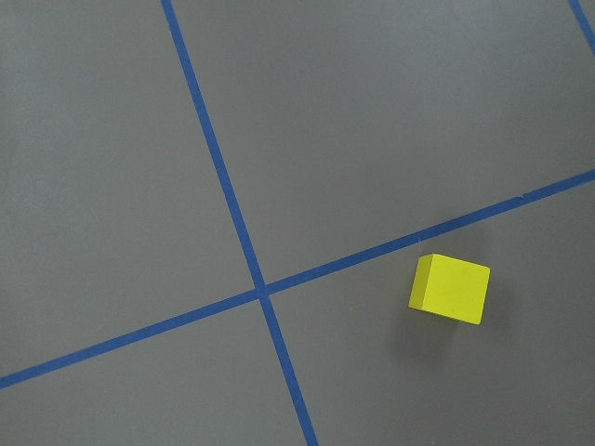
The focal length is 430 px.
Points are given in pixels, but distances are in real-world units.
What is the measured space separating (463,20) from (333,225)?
0.830 feet

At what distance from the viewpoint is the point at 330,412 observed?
0.40 meters

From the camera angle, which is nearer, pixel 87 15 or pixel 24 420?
pixel 24 420

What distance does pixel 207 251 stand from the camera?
42.3 cm

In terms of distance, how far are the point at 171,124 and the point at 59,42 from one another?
153mm

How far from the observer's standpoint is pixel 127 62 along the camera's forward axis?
0.45 m

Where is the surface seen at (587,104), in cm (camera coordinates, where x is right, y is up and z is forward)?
(29.1, 12.1, 43.2)

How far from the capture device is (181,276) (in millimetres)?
421

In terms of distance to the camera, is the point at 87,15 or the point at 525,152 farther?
the point at 87,15

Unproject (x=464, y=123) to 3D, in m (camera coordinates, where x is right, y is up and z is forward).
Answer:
(0.167, 0.102, 0.432)

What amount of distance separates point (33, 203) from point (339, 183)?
308 mm

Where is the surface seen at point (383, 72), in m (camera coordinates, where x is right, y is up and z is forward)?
(0.088, 0.156, 0.441)

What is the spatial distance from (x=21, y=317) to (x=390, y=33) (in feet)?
1.53

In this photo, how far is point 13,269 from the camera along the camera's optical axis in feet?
1.40

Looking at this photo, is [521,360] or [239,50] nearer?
[521,360]

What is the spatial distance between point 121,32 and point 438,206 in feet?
1.23

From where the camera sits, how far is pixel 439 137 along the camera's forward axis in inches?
16.97

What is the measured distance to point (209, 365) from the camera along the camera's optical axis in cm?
41.0

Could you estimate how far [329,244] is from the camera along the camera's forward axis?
42.1 cm

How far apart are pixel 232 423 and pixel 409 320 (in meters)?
0.19

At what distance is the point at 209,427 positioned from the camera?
1.323 ft
